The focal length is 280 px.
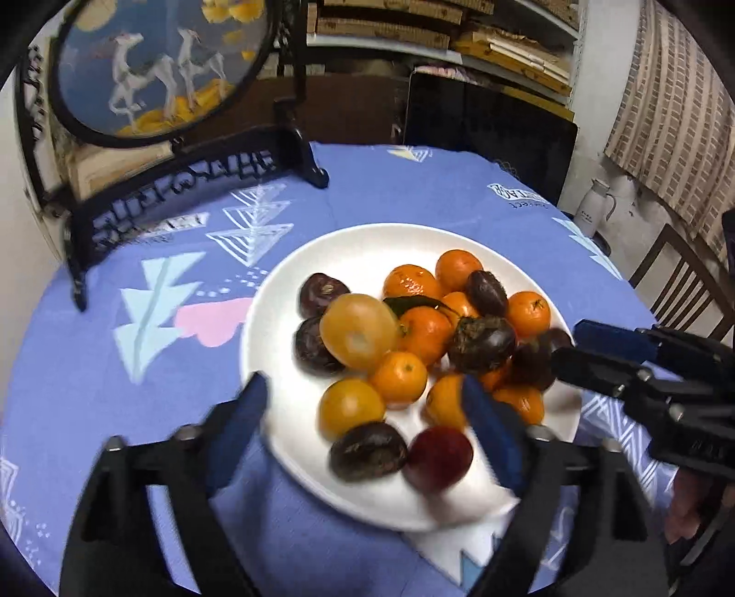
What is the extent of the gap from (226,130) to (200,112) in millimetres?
806

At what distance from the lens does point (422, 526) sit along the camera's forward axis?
0.10 meters

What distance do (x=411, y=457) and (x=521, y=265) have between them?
27.1cm

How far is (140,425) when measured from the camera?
0.479 ft

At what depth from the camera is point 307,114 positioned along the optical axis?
2.948ft

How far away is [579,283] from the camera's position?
11.57 inches

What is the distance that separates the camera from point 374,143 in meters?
1.04

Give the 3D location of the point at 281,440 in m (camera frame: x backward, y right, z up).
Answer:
(-0.131, -0.043, -0.072)

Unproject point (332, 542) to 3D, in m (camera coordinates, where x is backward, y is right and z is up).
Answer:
(-0.120, -0.018, -0.140)

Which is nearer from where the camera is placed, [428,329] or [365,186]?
[428,329]

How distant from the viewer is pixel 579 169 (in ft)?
3.52

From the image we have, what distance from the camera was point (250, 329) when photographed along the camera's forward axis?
0.17m

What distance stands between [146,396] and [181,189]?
0.28 metres

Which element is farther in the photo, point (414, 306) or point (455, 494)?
point (414, 306)

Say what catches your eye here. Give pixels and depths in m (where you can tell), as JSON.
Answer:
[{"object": "wooden chair", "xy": [680, 280]}, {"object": "white oval plate", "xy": [368, 244], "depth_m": 0.262}, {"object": "white jug", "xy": [595, 209], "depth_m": 0.958}, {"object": "tan round fruit", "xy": [359, 332], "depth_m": 0.149}]

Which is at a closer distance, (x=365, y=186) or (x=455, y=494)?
(x=455, y=494)

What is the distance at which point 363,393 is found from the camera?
14.6 centimetres

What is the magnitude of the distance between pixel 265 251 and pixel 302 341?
0.15 m
